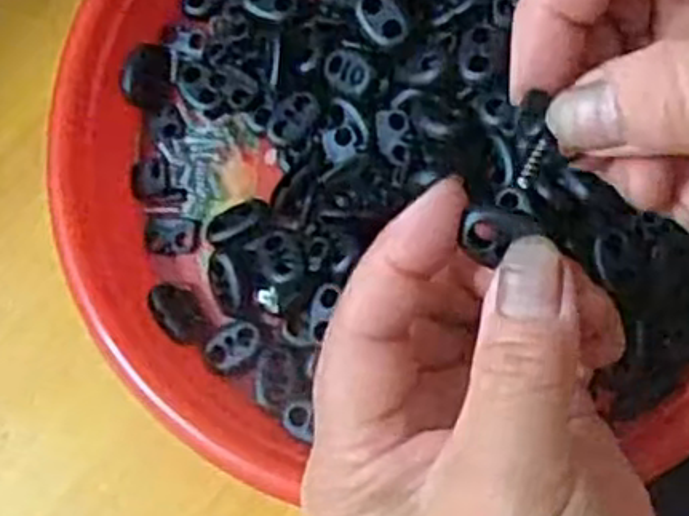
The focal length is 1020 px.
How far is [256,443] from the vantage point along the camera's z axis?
29.5 centimetres

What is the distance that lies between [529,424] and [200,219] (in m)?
0.163

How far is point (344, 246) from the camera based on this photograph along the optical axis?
0.308 metres

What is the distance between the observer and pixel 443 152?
301mm

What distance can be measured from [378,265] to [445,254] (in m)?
0.015

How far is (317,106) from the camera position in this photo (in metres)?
0.327

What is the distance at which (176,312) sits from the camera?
0.323 meters

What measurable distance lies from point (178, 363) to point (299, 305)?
0.040 metres

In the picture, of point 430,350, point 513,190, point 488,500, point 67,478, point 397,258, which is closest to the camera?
point 488,500

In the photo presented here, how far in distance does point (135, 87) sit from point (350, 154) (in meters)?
0.077

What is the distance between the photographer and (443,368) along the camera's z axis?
250 mm

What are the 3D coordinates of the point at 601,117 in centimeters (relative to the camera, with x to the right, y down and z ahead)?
(5.5, -3.0, 21.4)

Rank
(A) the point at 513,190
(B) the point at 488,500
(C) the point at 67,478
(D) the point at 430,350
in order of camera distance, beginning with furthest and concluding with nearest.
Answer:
(C) the point at 67,478
(A) the point at 513,190
(D) the point at 430,350
(B) the point at 488,500

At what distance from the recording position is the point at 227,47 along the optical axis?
0.341 metres

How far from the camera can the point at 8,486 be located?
33.1cm

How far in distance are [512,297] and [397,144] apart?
11.1cm

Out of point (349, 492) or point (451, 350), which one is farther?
point (451, 350)

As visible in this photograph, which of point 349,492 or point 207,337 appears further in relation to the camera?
point 207,337

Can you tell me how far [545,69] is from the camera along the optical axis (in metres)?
0.221

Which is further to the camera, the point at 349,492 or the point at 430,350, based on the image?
the point at 430,350

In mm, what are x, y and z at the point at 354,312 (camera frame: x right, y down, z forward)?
(2, 12, 224)

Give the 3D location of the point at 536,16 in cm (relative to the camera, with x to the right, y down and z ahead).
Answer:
(4.1, -5.2, 21.9)

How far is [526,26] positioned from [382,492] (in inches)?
4.16
